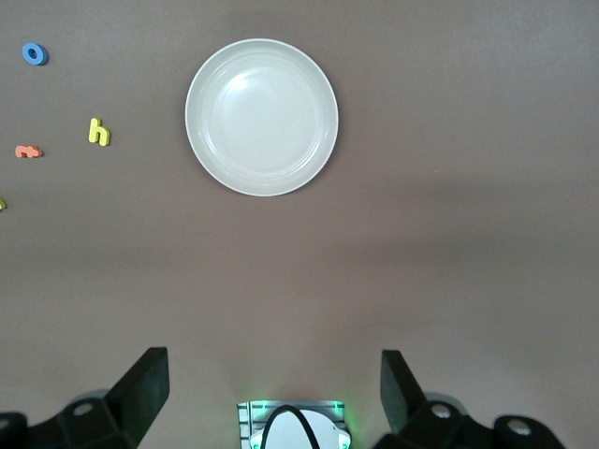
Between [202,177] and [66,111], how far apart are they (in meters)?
0.198

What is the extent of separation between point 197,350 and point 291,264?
0.230 metres

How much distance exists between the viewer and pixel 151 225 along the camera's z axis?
1.782 feet

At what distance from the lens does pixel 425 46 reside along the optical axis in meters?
0.465

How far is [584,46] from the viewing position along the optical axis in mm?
467

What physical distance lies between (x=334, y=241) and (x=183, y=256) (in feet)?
0.769

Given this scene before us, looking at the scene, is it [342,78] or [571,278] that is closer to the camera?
[342,78]

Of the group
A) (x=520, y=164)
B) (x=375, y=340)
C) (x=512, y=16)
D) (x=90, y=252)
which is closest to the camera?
(x=512, y=16)

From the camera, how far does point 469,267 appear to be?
573 mm

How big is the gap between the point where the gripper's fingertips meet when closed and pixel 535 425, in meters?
0.100

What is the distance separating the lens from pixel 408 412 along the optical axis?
114 millimetres

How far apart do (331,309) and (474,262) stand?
23.8 centimetres

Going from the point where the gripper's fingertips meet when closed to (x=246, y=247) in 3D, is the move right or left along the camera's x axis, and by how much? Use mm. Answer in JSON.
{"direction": "left", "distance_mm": 74}

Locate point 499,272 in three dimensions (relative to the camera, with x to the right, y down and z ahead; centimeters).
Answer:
(31.6, 7.5, 57.7)

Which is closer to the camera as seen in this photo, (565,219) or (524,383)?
(565,219)

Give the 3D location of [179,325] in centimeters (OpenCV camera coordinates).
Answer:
(-20.5, 16.8, 60.4)

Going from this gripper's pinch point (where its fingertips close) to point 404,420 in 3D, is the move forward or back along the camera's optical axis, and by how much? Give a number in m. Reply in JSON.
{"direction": "back", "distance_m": 0.049}

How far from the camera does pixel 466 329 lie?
0.613 metres

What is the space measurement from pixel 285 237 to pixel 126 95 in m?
0.292

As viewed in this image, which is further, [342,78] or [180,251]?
[180,251]

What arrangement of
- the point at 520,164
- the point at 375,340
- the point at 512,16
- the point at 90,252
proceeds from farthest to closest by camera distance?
the point at 375,340 → the point at 90,252 → the point at 520,164 → the point at 512,16

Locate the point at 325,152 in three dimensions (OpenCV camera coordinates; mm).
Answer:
(32, -99, 490)

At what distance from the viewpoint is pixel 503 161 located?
51.7 cm

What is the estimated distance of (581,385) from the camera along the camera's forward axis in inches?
25.88

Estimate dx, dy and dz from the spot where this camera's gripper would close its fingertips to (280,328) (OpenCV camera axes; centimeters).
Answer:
(-2.5, 11.3, 44.4)

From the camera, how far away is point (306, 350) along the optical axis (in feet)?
2.046

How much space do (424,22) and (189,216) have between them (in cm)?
41.3
